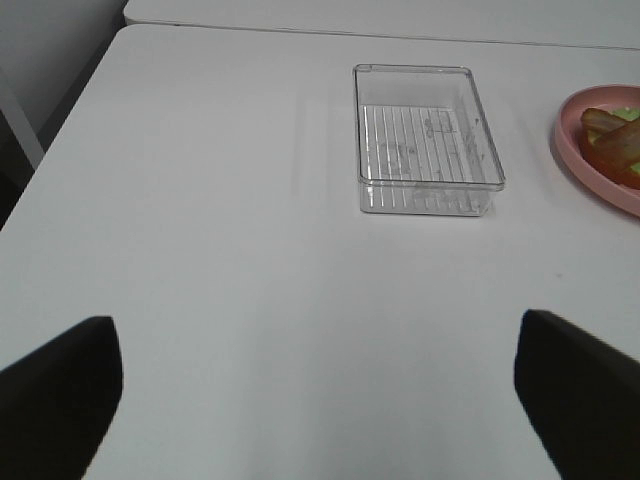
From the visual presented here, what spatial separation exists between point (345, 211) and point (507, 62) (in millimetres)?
353

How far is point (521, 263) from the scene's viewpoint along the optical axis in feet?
1.451

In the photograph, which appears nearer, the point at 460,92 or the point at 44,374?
the point at 44,374

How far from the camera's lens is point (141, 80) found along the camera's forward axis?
0.605 m

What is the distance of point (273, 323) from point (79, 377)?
11.70 inches

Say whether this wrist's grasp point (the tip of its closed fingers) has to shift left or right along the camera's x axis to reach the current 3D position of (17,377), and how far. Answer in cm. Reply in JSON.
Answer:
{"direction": "left", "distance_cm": 5.3}

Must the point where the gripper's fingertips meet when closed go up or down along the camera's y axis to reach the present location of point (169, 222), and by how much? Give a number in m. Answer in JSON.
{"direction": "up", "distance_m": 0.028}

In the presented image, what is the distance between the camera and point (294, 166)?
51.5 centimetres

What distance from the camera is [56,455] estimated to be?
0.093 m

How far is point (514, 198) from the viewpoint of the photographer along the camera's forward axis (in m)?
0.496

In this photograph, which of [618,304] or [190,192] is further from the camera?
[190,192]

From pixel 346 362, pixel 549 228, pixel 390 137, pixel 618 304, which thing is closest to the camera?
pixel 346 362

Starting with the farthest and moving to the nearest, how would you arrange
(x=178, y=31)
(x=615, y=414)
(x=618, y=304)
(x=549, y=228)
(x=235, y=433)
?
1. (x=178, y=31)
2. (x=549, y=228)
3. (x=618, y=304)
4. (x=235, y=433)
5. (x=615, y=414)

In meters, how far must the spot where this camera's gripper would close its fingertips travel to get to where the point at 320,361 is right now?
0.264

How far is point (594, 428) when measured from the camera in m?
0.092

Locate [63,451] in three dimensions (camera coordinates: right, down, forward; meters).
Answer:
(-0.049, 0.045, 0.095)

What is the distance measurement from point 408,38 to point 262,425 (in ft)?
1.822

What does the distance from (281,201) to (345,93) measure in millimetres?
195

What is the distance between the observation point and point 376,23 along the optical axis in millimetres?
718

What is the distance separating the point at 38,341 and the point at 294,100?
366 millimetres

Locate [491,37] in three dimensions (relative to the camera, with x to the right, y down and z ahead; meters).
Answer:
(0.244, -0.254, 0.700)

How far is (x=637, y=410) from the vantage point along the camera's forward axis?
81 millimetres

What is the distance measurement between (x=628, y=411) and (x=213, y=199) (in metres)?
0.429

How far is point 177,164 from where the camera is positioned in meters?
0.511

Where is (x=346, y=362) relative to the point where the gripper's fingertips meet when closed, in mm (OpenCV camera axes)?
(22, 77, 252)

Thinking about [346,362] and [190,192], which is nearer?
[346,362]

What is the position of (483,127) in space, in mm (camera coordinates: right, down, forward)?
(167, -92, 500)
